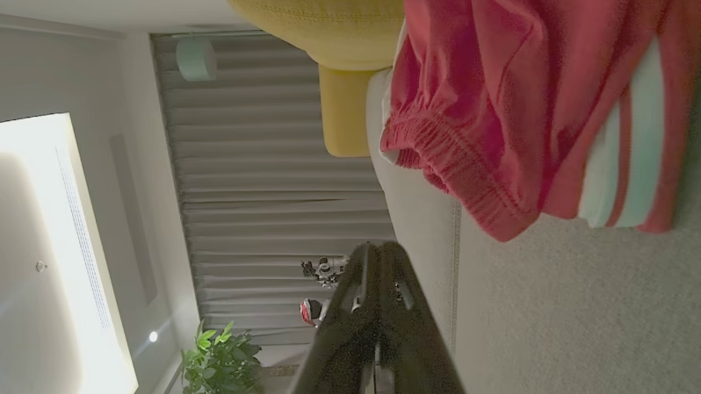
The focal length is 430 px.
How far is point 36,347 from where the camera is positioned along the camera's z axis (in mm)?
2602

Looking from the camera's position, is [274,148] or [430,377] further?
[274,148]

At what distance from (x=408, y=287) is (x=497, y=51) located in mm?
115

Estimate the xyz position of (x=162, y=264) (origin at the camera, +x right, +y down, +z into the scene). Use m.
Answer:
(-1.783, 0.648, 4.186)

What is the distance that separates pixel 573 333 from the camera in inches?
8.26

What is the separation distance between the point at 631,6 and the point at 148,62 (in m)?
4.148

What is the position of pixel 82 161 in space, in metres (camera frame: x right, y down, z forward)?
(-1.936, -0.257, 3.229)

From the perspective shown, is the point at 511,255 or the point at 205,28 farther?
the point at 205,28

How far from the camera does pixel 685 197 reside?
0.465ft

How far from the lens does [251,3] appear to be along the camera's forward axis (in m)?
0.560

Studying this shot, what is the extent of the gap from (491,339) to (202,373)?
12.341 feet

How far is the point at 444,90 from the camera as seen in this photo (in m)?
0.182

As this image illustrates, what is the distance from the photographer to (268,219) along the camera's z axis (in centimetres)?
413.0

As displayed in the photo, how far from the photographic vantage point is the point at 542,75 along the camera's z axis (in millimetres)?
153

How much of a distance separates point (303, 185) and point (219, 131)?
2.873 feet

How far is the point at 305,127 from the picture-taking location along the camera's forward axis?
390.2 cm

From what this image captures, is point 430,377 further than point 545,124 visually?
No
